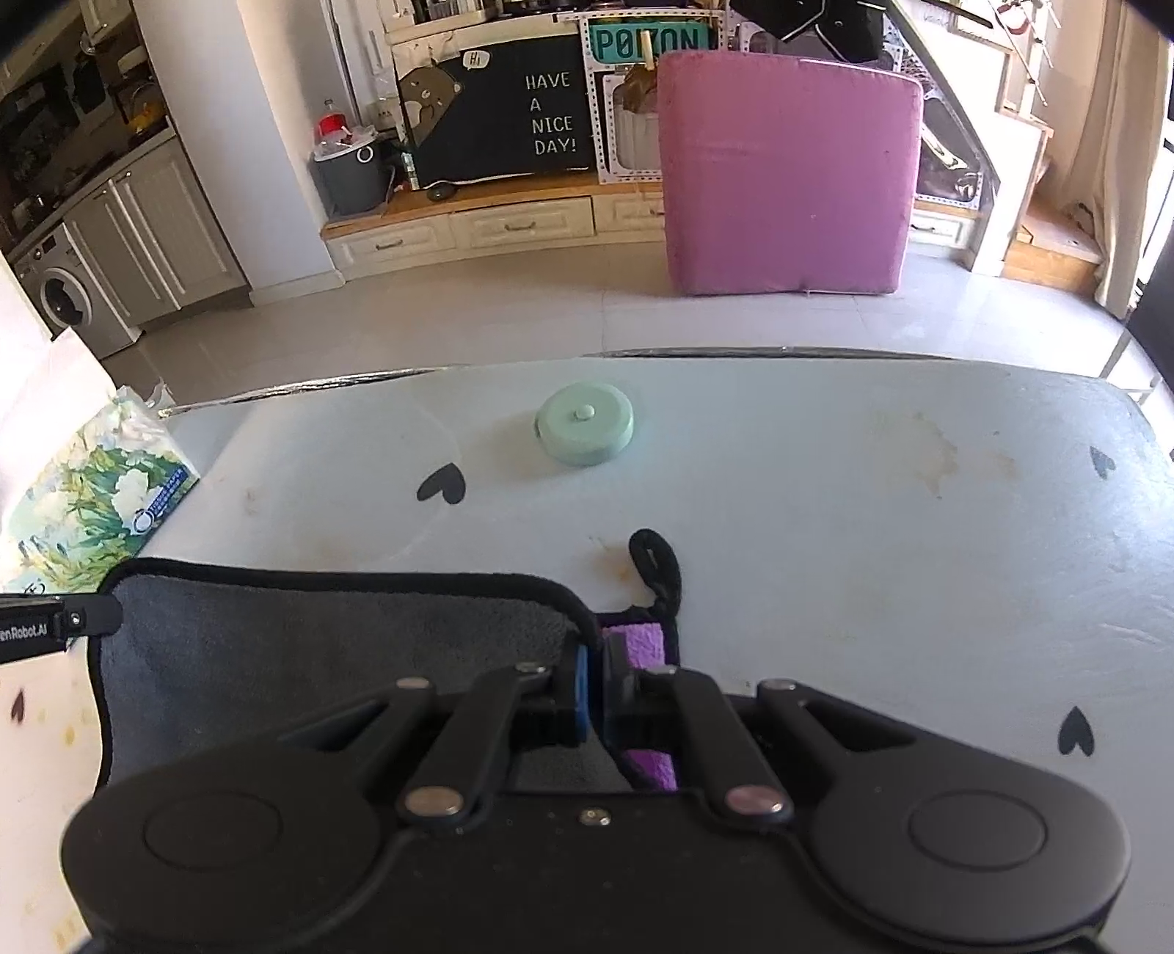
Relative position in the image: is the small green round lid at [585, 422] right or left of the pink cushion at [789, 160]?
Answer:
left
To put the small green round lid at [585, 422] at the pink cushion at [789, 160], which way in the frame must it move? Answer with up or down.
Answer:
up
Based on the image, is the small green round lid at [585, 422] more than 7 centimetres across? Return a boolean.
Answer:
false
